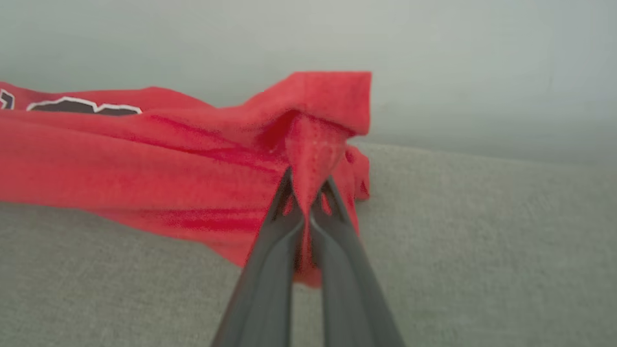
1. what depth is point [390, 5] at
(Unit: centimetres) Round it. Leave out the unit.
27
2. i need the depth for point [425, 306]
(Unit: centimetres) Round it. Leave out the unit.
16
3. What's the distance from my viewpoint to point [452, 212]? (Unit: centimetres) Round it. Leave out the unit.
20
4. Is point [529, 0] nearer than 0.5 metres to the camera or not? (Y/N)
Y
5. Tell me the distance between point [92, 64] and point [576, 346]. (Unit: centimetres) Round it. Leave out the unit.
50
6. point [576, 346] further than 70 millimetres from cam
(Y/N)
Y
